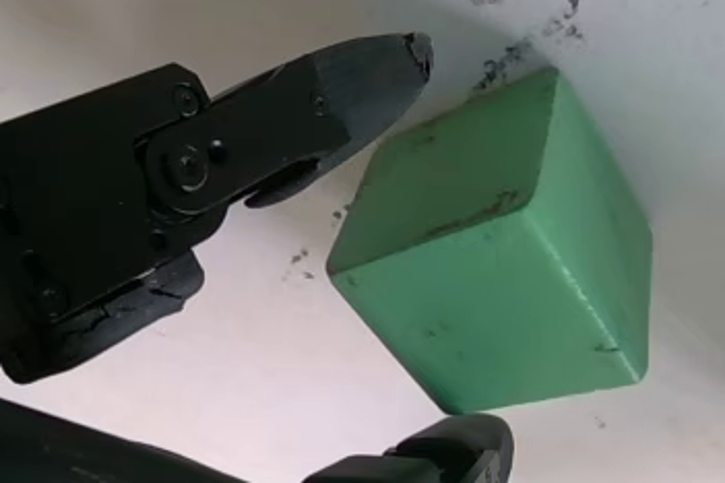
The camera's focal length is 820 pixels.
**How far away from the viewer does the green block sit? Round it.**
15 cm

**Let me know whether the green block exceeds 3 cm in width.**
Yes

